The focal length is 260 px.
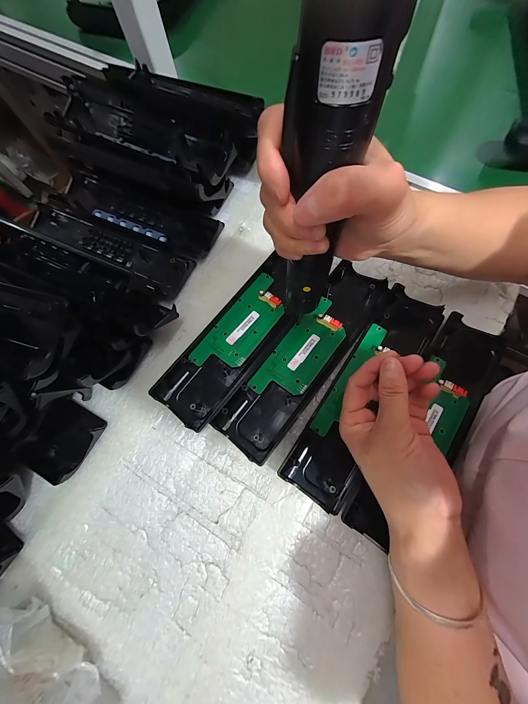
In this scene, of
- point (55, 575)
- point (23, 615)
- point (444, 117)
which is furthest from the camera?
point (444, 117)

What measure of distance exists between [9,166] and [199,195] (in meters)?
1.721

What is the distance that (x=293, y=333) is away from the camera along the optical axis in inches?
11.74

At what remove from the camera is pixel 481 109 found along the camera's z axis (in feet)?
1.381

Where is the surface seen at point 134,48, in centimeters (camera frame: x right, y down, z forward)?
(-17.2, -40.3, 34.4)

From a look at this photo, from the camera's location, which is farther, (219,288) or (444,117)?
(444,117)

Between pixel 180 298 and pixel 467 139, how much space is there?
539 mm

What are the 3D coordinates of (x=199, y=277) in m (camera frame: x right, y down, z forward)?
(-0.084, -0.096, 0.336)

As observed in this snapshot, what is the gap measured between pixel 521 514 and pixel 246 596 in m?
0.225

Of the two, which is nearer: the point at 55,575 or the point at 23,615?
the point at 23,615

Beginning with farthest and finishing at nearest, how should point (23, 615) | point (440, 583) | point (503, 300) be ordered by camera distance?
point (503, 300) → point (23, 615) → point (440, 583)

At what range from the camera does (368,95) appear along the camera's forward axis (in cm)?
10.0

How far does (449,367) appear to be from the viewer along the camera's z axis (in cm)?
34.8

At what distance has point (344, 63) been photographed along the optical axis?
91mm

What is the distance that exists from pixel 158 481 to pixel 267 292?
236 mm

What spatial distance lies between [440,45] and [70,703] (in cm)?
96.9

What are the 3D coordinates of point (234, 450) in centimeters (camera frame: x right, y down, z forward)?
(-3.1, 10.4, 27.1)

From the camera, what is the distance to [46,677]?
0.196 meters

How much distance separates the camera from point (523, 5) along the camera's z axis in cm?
49.9

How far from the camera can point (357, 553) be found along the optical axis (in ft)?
0.789

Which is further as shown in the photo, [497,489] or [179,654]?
[179,654]

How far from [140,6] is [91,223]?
25.9 centimetres

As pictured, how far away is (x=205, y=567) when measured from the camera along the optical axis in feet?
0.793
